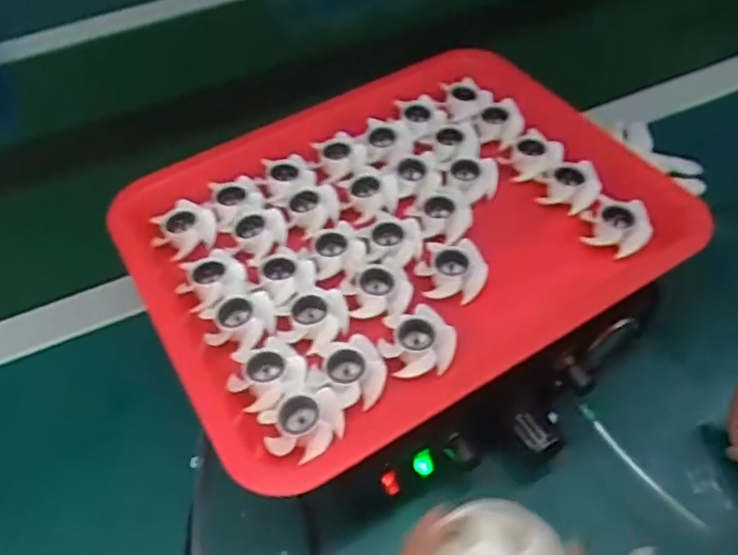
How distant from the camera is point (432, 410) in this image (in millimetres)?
339

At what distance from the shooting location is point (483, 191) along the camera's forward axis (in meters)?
0.452

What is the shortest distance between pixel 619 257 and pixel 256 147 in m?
0.264

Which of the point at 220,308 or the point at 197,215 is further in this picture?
the point at 197,215

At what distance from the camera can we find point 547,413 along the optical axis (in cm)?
41.8

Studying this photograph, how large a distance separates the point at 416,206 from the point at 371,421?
0.553ft

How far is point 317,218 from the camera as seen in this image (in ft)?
1.428

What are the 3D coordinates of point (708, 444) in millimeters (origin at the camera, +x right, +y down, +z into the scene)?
(216, 106, 403)

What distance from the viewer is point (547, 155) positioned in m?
0.456

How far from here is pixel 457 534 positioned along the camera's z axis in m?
0.262

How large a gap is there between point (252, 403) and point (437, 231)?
166 mm

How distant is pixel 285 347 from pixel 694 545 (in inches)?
10.30

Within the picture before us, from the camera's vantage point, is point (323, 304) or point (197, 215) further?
point (197, 215)

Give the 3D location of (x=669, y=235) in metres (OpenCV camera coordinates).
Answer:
(0.191, -0.027, 0.402)

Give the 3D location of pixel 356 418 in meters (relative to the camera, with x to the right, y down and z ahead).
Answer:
(-0.007, 0.079, 0.355)

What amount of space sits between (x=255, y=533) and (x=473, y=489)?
0.136m

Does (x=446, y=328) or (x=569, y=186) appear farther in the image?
(x=569, y=186)

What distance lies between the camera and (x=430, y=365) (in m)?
0.362

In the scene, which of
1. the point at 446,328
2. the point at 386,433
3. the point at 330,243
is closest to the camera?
the point at 386,433

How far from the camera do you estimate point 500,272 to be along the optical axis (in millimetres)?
397

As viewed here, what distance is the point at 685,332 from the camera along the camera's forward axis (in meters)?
0.502

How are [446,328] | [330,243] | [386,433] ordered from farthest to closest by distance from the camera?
1. [330,243]
2. [446,328]
3. [386,433]

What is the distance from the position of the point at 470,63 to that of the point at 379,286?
248 millimetres
